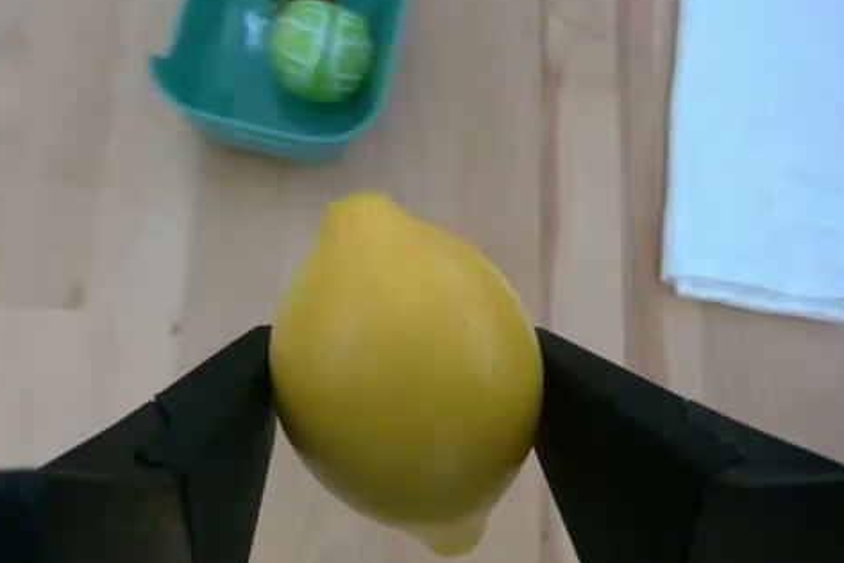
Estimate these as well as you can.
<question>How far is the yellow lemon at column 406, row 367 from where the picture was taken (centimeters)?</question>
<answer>7.9</answer>
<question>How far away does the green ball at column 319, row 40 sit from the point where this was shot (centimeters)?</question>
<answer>27.2</answer>
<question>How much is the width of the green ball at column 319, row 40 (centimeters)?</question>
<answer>5.1</answer>
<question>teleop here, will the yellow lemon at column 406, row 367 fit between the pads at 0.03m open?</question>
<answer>No.</answer>
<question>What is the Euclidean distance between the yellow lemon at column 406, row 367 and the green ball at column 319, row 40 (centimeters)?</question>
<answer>22.7</answer>
